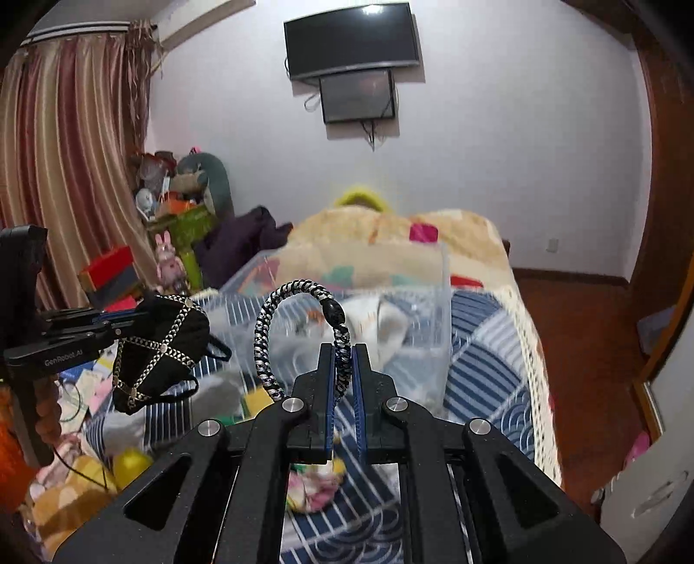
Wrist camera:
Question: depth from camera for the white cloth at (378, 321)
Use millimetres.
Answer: 234

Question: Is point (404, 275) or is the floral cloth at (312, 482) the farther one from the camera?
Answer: point (404, 275)

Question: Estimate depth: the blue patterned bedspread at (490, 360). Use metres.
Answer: 0.209

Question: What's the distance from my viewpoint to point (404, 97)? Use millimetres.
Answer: 1133

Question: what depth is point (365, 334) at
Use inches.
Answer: 8.8

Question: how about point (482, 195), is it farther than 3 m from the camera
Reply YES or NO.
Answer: NO

